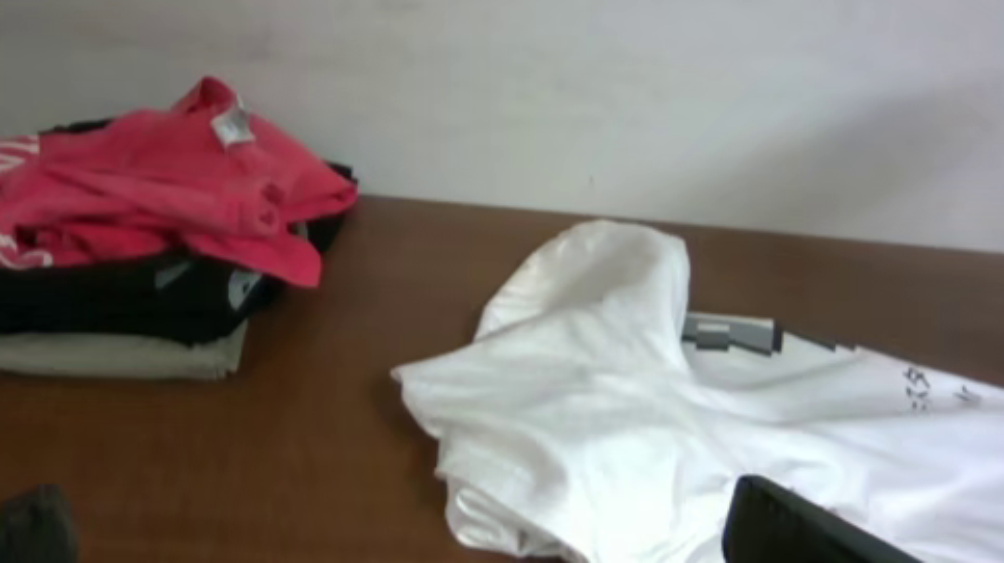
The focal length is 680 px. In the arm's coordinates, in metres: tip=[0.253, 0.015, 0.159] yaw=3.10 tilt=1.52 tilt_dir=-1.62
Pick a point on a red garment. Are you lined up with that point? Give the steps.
Red garment: pixel (134, 183)
Spot straight below the gripper: below the picture
Gap right in the picture ≈ -0.154 m
Gap up in the picture ≈ 0.313 m
Picture right, in the arm's axes = (cos(yaw), sin(yaw)) = (cos(3.10), sin(3.10)) = (-0.999, 0.042)
Picture up, in the arm's axes = (-sin(yaw), cos(yaw)) = (-0.042, -0.999)
Move = gap right × picture right + gap up × picture up = -0.154 × (-0.999, 0.042) + 0.313 × (-0.042, -0.999) = (0.141, -0.319) m
Goal = tip + move = (0.253, 0.015) + (0.141, -0.319) = (0.394, -0.304) m
Length of the move = √(0.141² + (-0.319)²) = 0.349 m
Lined up (within 0.02 m)? 0.349 ≥ 0.02, so no
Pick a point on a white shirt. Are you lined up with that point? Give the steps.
White shirt: pixel (651, 420)
Spot straight below the gripper: below the picture
Gap right in the picture ≈ 0.130 m
Gap up in the picture ≈ 0.180 m
Picture right, in the arm's axes = (cos(yaw), sin(yaw)) = (cos(3.10), sin(3.10)) = (-0.999, 0.042)
Picture up, in the arm's axes = (-sin(yaw), cos(yaw)) = (-0.042, -0.999)
Move = gap right × picture right + gap up × picture up = 0.130 × (-0.999, 0.042) + 0.180 × (-0.042, -0.999) = (-0.137, -0.174) m
Goal = tip + move = (0.253, 0.015) + (-0.137, -0.174) = (0.116, -0.159) m
Length of the move = √((-0.137)² + (-0.174)²) = 0.221 m
Lined up (within 0.02 m)? 0.221 ≥ 0.02, so no
